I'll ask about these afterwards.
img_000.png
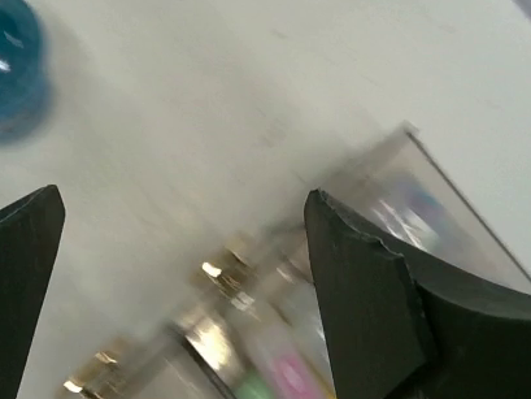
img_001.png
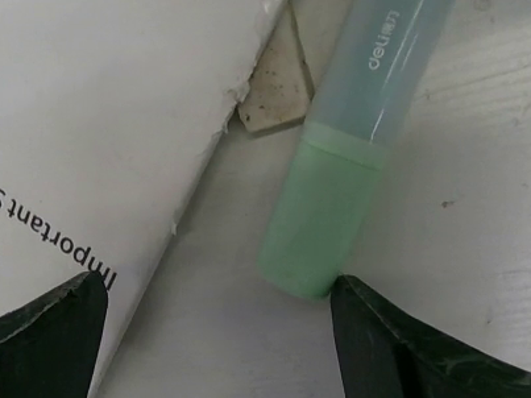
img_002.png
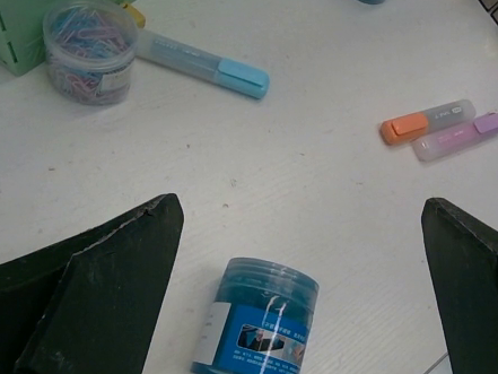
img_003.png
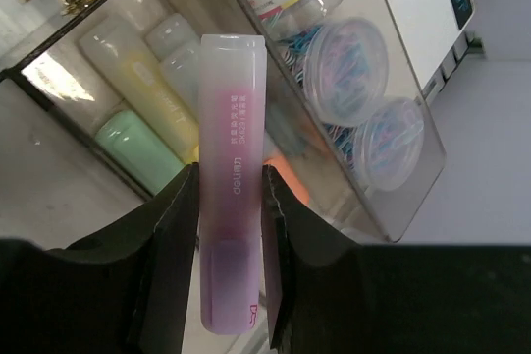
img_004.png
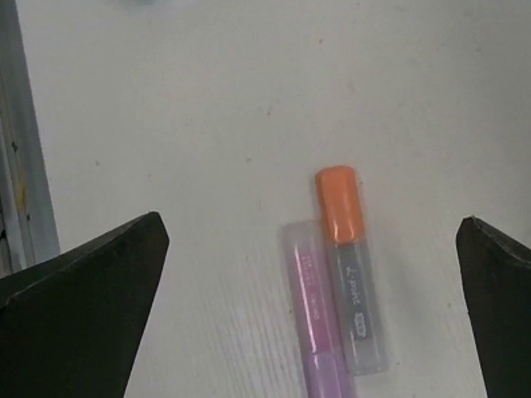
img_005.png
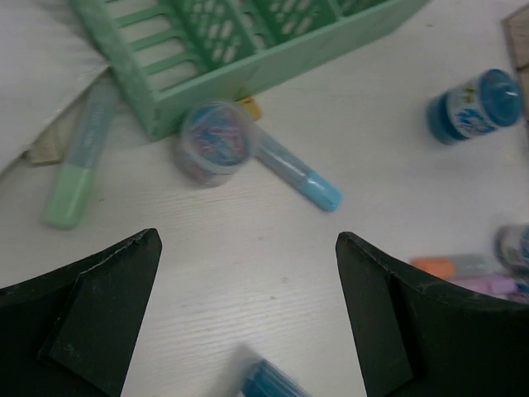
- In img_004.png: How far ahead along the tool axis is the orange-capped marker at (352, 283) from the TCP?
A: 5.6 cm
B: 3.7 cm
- A: 5.6 cm
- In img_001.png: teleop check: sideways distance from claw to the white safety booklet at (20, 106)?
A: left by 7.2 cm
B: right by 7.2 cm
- A: left by 7.2 cm
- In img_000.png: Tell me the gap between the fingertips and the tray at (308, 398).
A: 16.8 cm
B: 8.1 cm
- A: 16.8 cm
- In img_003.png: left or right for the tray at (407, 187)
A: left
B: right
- B: right
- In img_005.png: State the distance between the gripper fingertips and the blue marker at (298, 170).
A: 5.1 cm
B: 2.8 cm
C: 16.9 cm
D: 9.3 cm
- C: 16.9 cm
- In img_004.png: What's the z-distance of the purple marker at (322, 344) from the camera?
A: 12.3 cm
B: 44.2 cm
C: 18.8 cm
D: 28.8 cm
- D: 28.8 cm
